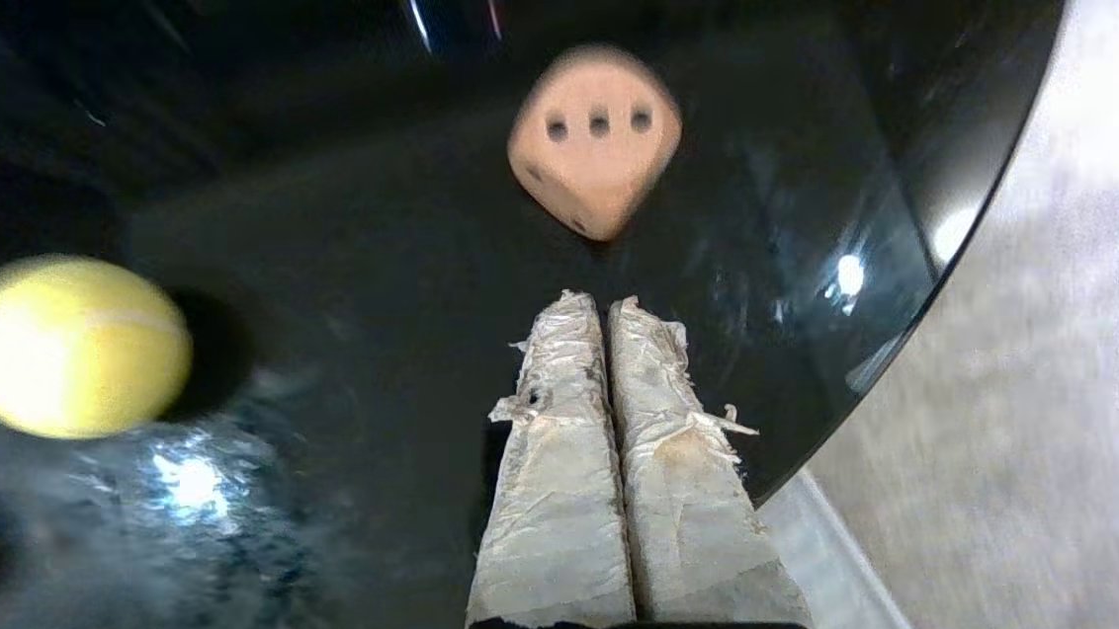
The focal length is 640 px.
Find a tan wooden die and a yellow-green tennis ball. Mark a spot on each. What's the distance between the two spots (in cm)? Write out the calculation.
Tan wooden die: pixel (595, 140), depth ≈ 22.8 cm
Yellow-green tennis ball: pixel (67, 344), depth ≈ 21.3 cm
Offset in the image plane ≈ 19.4 cm
Depth offset = 22.8 - 21.3 = 1.5 cm
Distance = √(offset in the image plane² + depth offset²) = √(19.4² + 1.5²) = 19.5 cm
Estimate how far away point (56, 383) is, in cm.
21.3
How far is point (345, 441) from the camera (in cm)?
26.7
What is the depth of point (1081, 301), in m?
0.69
